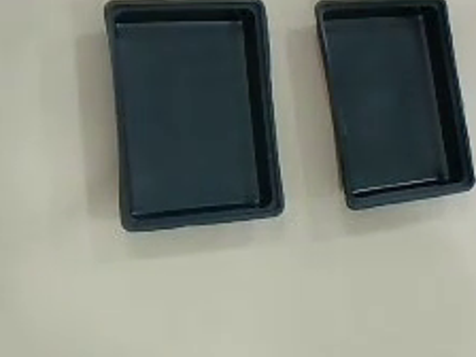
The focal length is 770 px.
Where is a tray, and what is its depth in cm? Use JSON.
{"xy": [192, 56], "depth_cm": 64.6}
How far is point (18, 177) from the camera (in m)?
0.604
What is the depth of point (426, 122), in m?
0.723
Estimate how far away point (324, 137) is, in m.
0.692
